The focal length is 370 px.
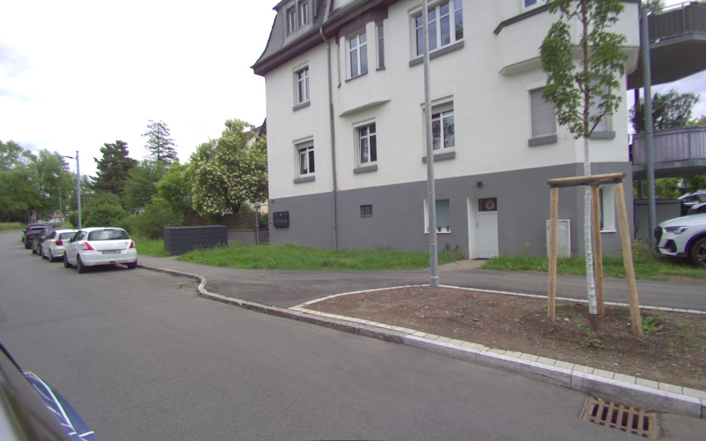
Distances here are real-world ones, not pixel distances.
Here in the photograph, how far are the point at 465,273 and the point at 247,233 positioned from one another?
14329 millimetres

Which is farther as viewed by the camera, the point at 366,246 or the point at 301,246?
the point at 301,246

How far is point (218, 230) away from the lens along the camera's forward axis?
18.3 m

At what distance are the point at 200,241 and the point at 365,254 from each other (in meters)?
9.91

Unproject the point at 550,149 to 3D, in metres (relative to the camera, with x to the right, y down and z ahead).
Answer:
(5.39, -1.81, 9.74)

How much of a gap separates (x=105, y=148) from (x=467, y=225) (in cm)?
8192

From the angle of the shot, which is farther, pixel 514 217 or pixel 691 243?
pixel 514 217

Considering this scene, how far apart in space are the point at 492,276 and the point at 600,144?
195 inches

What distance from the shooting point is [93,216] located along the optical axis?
119ft

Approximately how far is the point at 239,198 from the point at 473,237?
45.5 ft

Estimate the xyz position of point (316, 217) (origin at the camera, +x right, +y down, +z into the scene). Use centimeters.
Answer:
(-139, -10, 1624)

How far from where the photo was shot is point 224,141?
20.8 meters

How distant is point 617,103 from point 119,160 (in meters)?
83.0

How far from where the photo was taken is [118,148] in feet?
237

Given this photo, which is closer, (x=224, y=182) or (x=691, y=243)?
(x=691, y=243)

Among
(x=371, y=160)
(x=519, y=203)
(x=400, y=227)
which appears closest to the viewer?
(x=519, y=203)

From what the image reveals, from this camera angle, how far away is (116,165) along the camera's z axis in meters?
69.0

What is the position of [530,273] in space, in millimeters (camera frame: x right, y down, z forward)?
(3883, 1123, 7801)

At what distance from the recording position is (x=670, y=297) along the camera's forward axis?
5332 millimetres

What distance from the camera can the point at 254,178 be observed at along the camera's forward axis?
2066cm

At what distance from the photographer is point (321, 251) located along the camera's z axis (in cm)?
1346

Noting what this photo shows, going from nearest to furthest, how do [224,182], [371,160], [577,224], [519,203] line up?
[577,224], [519,203], [371,160], [224,182]

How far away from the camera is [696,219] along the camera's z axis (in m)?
7.71
